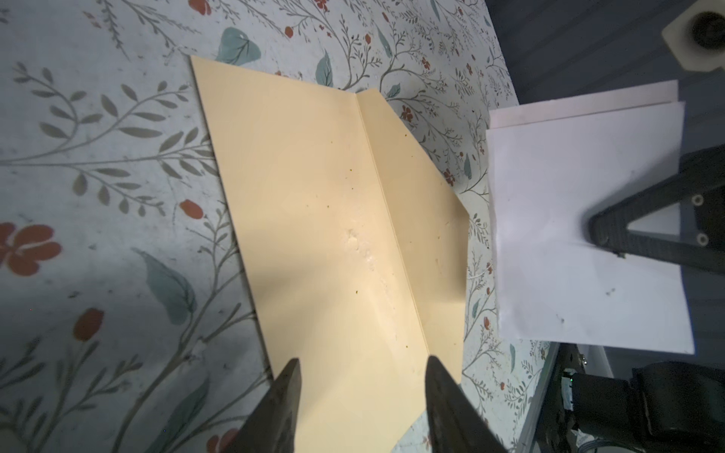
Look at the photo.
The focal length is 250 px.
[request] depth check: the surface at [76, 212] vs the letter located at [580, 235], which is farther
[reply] letter located at [580, 235]
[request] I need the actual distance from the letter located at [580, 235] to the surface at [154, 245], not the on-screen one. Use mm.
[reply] 209
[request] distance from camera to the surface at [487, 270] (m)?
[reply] 0.277
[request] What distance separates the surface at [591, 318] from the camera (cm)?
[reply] 14.3
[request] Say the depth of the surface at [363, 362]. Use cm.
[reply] 15.2
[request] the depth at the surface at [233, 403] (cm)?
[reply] 10.7
